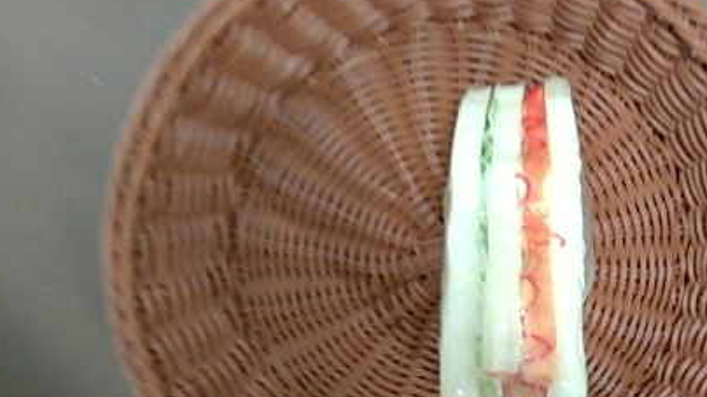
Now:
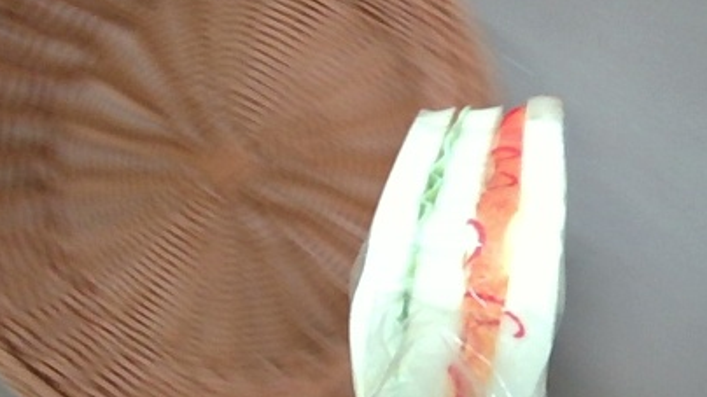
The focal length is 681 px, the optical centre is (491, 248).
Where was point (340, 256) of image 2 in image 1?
hidden
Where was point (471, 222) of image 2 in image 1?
moved
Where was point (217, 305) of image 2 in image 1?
[402, 394]
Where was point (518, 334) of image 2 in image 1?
moved
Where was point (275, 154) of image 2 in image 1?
hidden
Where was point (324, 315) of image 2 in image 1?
out of view
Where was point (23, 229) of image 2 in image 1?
[198, 260]
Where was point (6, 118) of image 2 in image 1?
[210, 130]
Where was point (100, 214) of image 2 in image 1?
[285, 258]
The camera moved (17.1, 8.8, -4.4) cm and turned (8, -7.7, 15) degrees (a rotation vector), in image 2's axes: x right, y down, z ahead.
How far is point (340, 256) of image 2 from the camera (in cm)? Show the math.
Match in image 1: hidden, so can't triangulate
Depth ≈ 35.3 cm
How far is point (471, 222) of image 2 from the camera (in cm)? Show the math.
Match in image 1: it moved, so can't triangulate
Depth ≈ 15.7 cm
